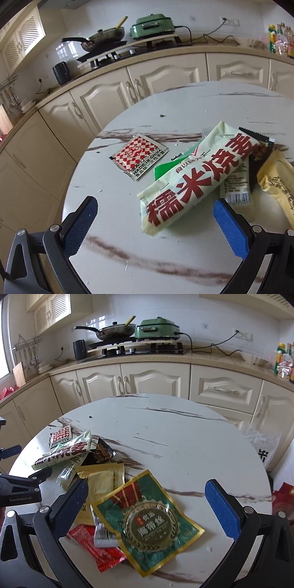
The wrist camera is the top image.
i need the depth for the long pale wrapper at pixel (196, 181)
Answer:
11.8 centimetres
Compare the depth of the surface at (70, 218) and the small red-checked sachet at pixel (140, 156). Which is farther?
Answer:
the small red-checked sachet at pixel (140, 156)
Tell me how far into the scene the surface at (66, 152) sits, measured from the camera.
Answer:
114.7 centimetres
how far away is the surface at (177, 62) from the surface at (129, 78)
Answer:
26.0 centimetres
depth from camera for the surface at (177, 62)
Answer:
60.1 centimetres
The surface at (218, 48): how much farther than the surface at (272, 167)?
Answer:
38.8 centimetres
How far is the small red-checked sachet at pixel (140, 156) away from the long pale wrapper at pixel (196, 181)?
Answer:
9.9 centimetres
depth check: the surface at (129, 78) beyond the surface at (206, 238)?
Answer:
yes
